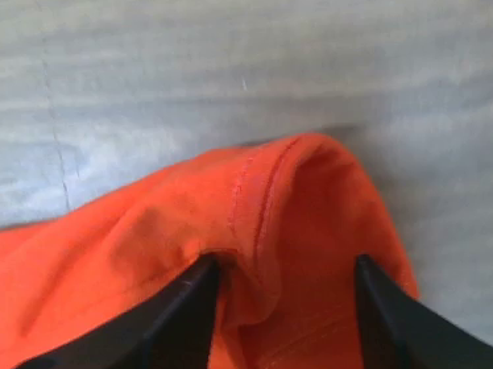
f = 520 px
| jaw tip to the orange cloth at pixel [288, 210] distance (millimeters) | 21 |
